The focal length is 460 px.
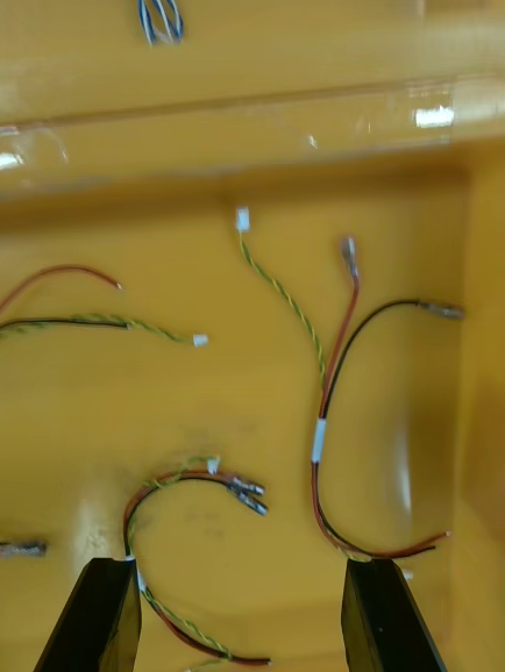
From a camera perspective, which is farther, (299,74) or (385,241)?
(385,241)

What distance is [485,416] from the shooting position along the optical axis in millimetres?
208

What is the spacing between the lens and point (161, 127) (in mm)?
122

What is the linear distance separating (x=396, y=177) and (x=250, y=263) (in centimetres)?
7.0

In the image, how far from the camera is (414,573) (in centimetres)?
25.7

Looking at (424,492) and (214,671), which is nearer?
(424,492)

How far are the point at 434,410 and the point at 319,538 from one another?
0.091m

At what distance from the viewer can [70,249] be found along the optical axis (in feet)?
0.624

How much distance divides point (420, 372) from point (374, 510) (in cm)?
8.0

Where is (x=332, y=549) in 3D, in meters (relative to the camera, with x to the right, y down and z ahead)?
(0.043, 0.116, 0.246)

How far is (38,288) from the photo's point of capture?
0.193 meters

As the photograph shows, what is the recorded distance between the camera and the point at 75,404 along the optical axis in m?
0.209

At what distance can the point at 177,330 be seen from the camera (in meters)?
0.204

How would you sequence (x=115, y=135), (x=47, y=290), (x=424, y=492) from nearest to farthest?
(x=115, y=135), (x=47, y=290), (x=424, y=492)

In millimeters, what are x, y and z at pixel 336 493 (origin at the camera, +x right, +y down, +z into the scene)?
(44, 82, 236)

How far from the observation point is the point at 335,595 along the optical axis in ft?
0.839

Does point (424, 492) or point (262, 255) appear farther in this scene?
point (424, 492)

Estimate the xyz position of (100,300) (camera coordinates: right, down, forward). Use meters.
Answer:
(-0.065, -0.015, 0.197)

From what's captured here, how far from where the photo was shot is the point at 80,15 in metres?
0.168

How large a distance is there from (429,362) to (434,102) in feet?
0.410

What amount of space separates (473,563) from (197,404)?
0.166 metres

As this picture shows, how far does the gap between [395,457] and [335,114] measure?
0.557 feet

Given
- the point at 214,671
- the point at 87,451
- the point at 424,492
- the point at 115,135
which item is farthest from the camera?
the point at 214,671
